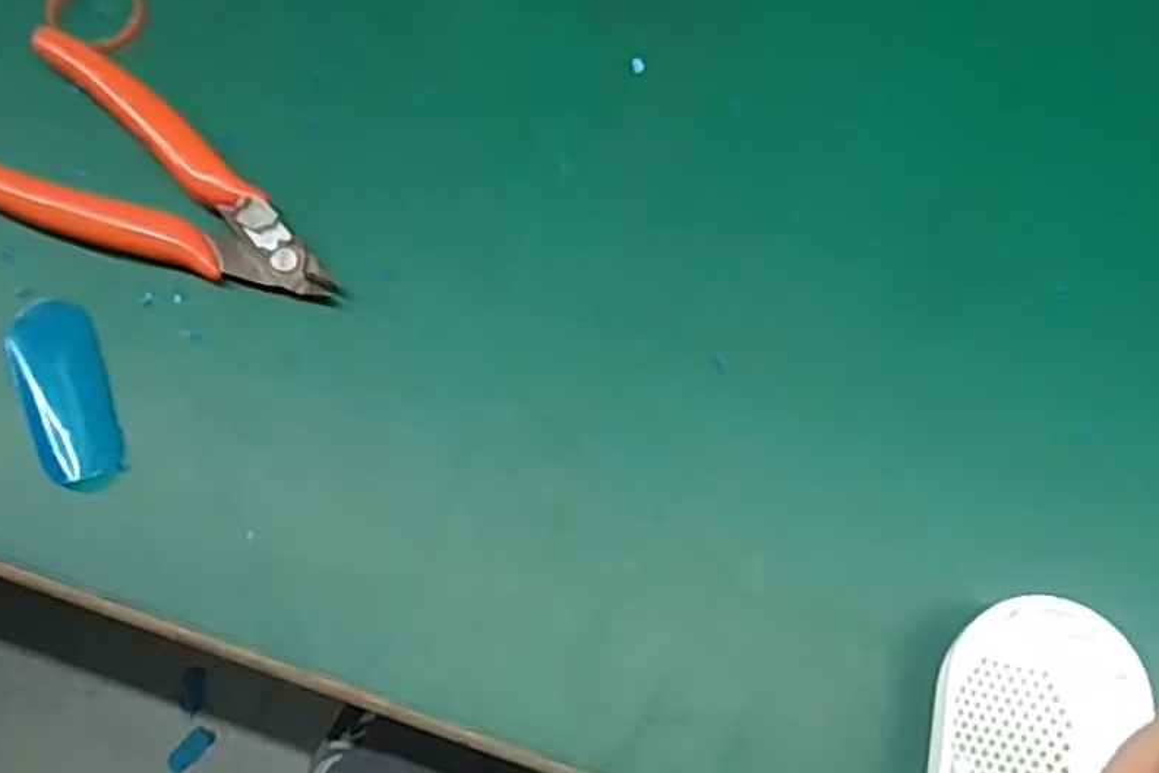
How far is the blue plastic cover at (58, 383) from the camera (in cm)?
26.5
